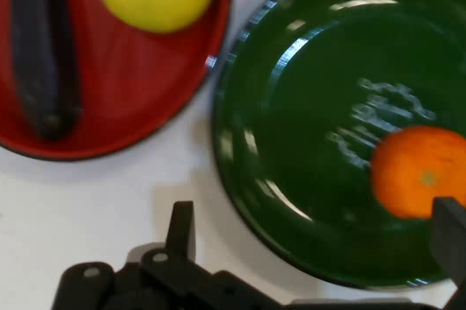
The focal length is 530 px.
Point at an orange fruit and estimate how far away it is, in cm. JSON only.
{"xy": [422, 170], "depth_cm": 32.7}
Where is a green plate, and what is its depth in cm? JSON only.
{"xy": [300, 87], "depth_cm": 39.1}
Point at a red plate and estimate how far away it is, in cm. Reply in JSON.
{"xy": [133, 96], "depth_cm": 41.6}
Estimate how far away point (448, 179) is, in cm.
32.3
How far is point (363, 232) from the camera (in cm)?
37.7
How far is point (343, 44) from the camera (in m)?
0.39
